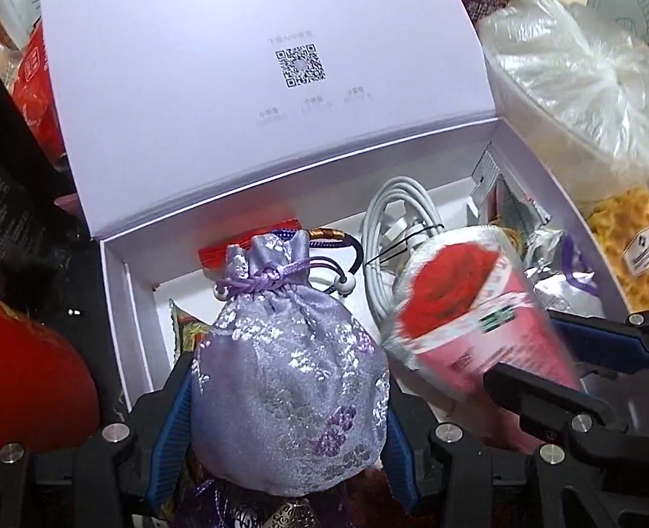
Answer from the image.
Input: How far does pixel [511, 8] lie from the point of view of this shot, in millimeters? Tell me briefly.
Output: The distance between the lens and pixel [511, 8] is 181 mm.
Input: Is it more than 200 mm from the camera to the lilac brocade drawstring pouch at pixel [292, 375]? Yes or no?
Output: no
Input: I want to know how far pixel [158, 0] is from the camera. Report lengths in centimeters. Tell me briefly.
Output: Along the camera's viewing axis, pixel [158, 0] is 12.7 cm out.
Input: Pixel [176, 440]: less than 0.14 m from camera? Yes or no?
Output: yes
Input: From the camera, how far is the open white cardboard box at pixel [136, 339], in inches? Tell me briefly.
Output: The open white cardboard box at pixel [136, 339] appears at a camera distance of 5.5 in.
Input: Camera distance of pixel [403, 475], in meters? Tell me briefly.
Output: Seen from the camera, pixel [403, 475] lies at a depth of 0.073 m.
